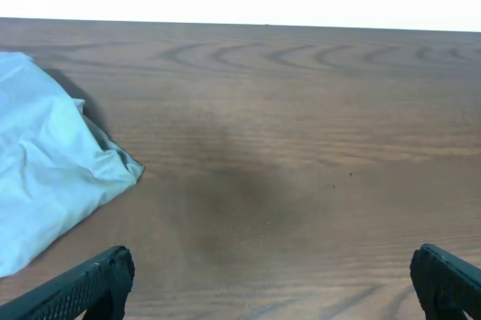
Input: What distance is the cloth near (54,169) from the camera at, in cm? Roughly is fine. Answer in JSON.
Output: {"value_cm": 35}
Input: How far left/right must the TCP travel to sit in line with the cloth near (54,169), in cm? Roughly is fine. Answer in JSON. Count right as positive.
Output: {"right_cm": -26}
